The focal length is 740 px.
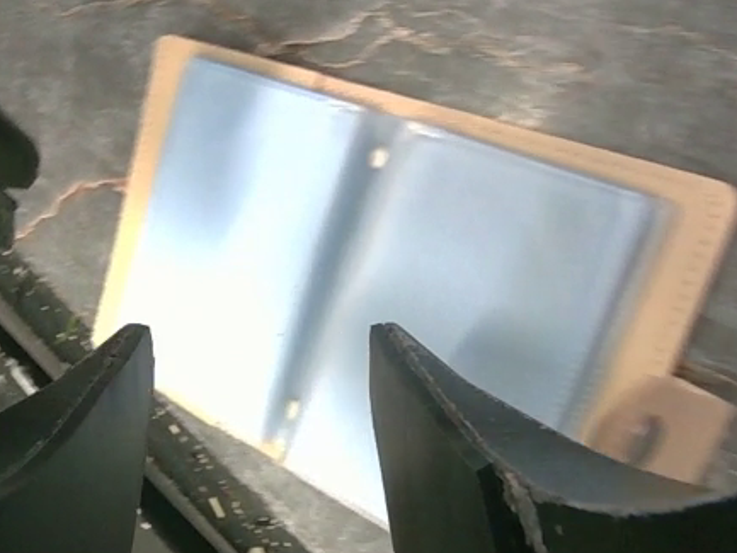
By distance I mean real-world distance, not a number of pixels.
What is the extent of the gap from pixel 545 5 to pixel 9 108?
19.0 cm

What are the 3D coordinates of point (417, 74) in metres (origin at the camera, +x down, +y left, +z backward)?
(-0.051, -0.012, -0.187)

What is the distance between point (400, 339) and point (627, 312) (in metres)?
0.060

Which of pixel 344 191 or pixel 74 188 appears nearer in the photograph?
pixel 344 191

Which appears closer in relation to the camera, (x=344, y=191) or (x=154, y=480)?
(x=344, y=191)

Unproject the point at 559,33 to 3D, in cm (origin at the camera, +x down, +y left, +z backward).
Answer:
(-5.5, -4.3, -17.2)

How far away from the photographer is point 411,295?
0.601ft

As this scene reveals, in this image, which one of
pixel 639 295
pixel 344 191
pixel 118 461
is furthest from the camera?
pixel 344 191

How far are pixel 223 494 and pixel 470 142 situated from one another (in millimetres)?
137

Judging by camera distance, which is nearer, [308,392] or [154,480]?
[308,392]

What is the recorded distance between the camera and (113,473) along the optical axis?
102mm

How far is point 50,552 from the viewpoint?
0.242ft

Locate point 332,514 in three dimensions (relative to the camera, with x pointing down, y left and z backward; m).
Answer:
(0.064, 0.010, -0.201)

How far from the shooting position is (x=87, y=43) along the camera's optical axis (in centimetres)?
23.5

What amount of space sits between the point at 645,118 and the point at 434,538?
0.110m

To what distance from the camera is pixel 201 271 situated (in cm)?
21.0

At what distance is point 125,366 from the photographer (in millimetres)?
113

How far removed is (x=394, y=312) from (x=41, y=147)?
147mm

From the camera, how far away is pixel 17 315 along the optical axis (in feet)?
0.901

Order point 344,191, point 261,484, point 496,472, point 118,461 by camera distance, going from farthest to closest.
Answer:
point 261,484 > point 344,191 > point 118,461 > point 496,472

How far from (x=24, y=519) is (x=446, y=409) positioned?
2.12 inches

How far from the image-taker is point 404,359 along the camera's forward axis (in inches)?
4.74

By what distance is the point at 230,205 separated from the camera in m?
0.204
